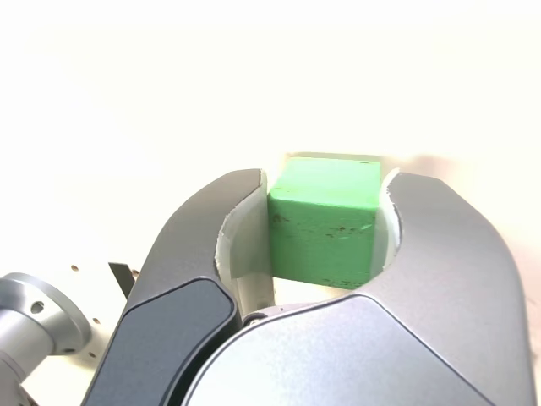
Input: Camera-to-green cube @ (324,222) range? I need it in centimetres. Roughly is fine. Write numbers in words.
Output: eleven centimetres
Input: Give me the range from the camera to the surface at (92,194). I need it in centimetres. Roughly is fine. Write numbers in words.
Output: twenty-three centimetres
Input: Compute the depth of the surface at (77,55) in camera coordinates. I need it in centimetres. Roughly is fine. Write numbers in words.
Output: seventeen centimetres
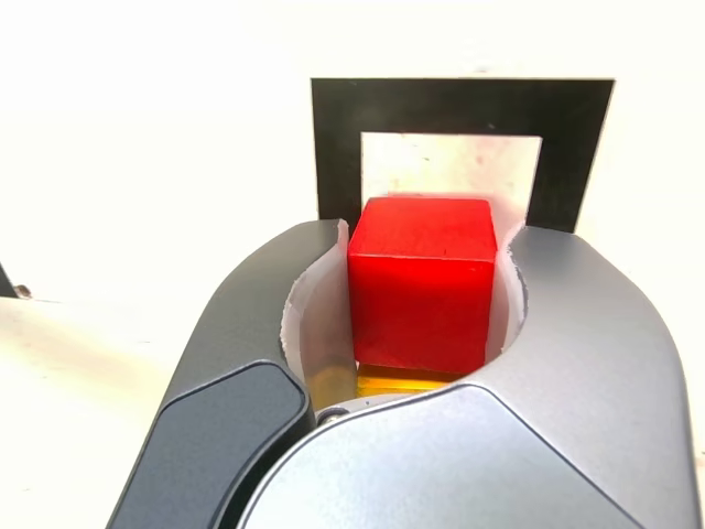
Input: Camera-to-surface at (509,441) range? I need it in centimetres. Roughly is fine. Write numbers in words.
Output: five centimetres
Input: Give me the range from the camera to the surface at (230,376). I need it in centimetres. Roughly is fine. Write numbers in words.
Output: seven centimetres
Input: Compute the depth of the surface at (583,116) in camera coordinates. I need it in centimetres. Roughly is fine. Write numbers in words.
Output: fourteen centimetres
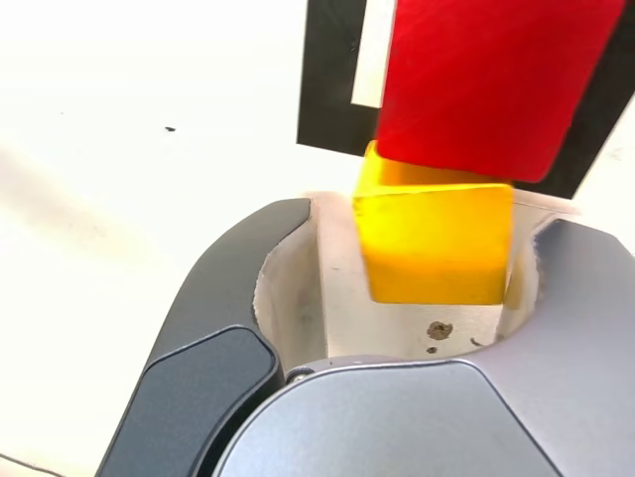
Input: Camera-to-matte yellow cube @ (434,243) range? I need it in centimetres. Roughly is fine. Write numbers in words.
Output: eleven centimetres
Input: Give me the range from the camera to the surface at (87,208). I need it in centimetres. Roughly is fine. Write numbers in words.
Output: nineteen centimetres
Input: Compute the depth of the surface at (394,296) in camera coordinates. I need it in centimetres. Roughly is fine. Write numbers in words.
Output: twelve centimetres
